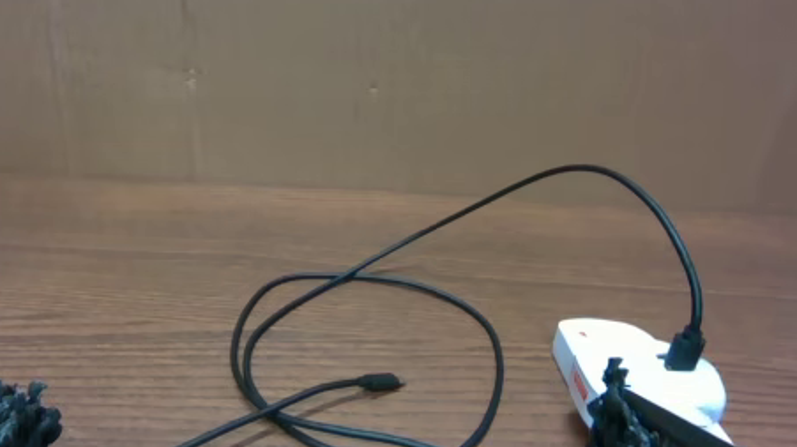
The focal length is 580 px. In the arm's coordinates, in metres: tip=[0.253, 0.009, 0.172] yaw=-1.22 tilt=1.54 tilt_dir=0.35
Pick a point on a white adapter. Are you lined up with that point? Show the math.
White adapter: pixel (592, 340)
Spot straight below the gripper: below the picture
Error right in the picture ≈ 0.176 m
Error up in the picture ≈ 0.219 m
Picture right, in the arm's axes = (cos(yaw), sin(yaw)) = (cos(-1.22), sin(-1.22)) = (0.344, -0.939)
Picture up, in the arm's axes = (-sin(yaw), cos(yaw)) = (0.939, 0.344)
Move = error right * picture right + error up * picture up = 0.176 * (0.344, -0.939) + 0.219 * (0.939, 0.344) = (0.266, -0.090) m
Target = tip + move = (0.253, 0.009) + (0.266, -0.090) = (0.519, -0.081) m
Distance to move = sqrt(0.266^2 + (-0.090)^2) = 0.281 m
Lined up (within 0.02 m)? 0.281 >= 0.02, so no
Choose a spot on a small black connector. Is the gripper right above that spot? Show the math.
Small black connector: pixel (683, 357)
Spot straight below the gripper: below the picture
Error right in the picture ≈ 0.188 m
Error up in the picture ≈ 0.158 m
Picture right, in the arm's axes = (cos(yaw), sin(yaw)) = (cos(-1.22), sin(-1.22)) = (0.344, -0.939)
Picture up, in the arm's axes = (-sin(yaw), cos(yaw)) = (0.939, 0.344)
Move = error right * picture right + error up * picture up = 0.188 * (0.344, -0.939) + 0.158 * (0.939, 0.344) = (0.213, -0.122) m
Target = tip + move = (0.253, 0.009) + (0.213, -0.122) = (0.466, -0.113) m
Distance to move = sqrt(0.213^2 + (-0.122)^2) = 0.245 m
Lined up (within 0.02 m)? 0.245 >= 0.02, so no
